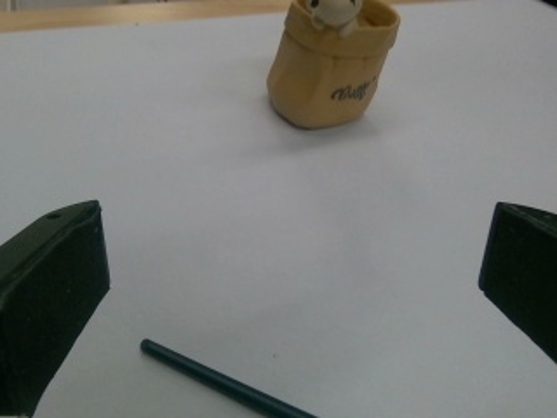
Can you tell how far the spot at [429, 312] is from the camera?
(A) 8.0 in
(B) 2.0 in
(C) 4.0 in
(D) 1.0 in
A
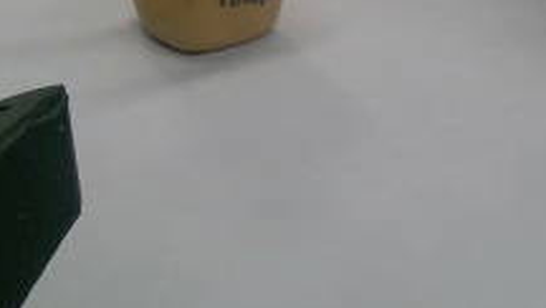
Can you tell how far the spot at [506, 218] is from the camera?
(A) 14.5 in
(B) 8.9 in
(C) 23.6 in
B
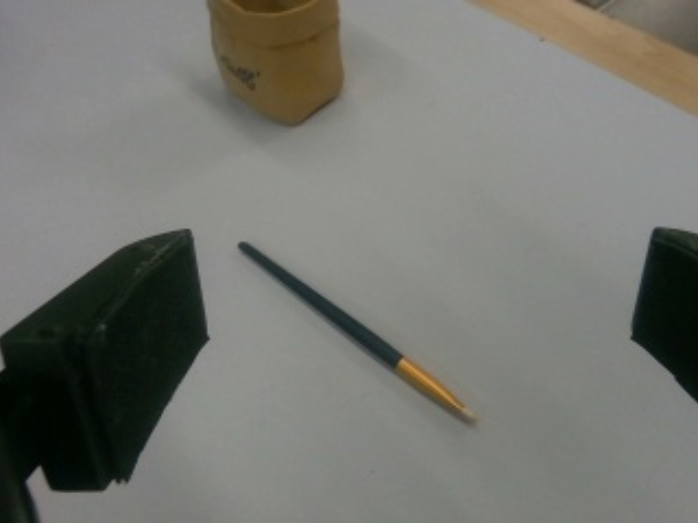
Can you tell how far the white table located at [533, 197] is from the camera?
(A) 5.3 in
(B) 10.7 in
B
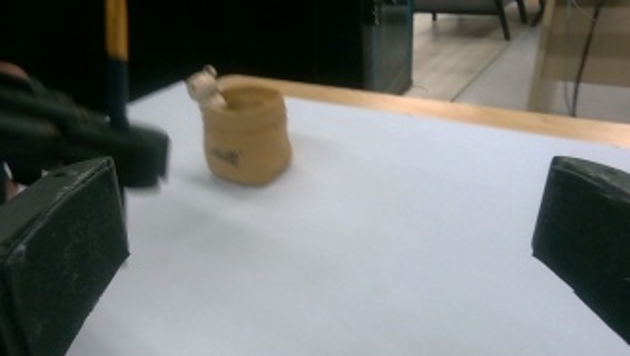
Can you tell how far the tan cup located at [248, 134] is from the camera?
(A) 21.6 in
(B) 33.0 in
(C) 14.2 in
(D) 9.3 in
C
